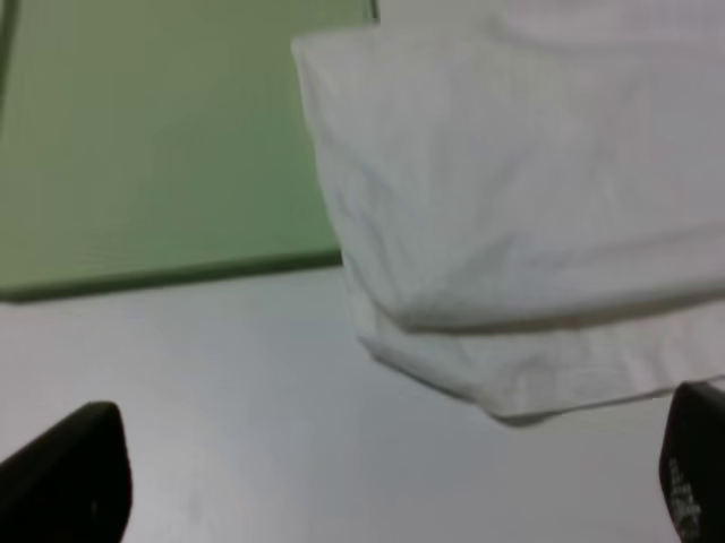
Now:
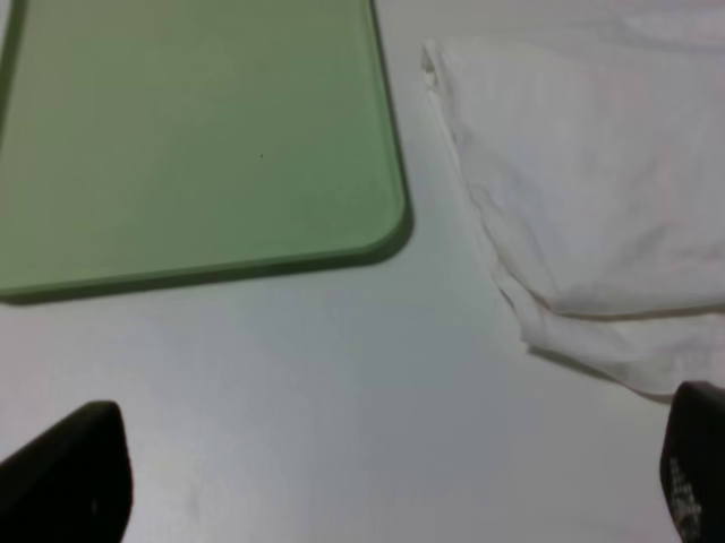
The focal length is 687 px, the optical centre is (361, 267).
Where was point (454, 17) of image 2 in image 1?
out of view
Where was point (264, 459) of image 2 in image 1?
[240, 440]
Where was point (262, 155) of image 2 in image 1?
[222, 111]
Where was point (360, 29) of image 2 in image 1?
out of view
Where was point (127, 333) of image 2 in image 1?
[87, 311]
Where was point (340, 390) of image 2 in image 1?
[317, 364]
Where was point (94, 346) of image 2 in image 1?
[53, 327]
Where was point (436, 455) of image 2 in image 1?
[419, 428]
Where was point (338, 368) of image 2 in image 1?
[313, 340]
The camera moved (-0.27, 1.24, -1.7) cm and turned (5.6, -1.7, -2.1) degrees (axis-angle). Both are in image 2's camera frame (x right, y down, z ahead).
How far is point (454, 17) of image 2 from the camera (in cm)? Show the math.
In image 1: out of view, so can't triangulate
Depth by eye ≈ 37.7 cm
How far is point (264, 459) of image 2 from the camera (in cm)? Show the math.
In image 1: (240, 440)
Lens distortion: small
Without the rotation = (240, 440) rotated by (-5.6, 1.7, 2.1) degrees = (250, 508)
Shift in y = 508 - 459 = 49 px
Pixels from centre = 508 - 267 = 241 px
Depth = (focal length × move down - pixels from centre × move ahead) / shift = (687 × 1.24 - 241 × (-1.7)) / 49 = (851.88 - (-409.7)) / 49 = 1261.58 / 49 = 25.7 cm
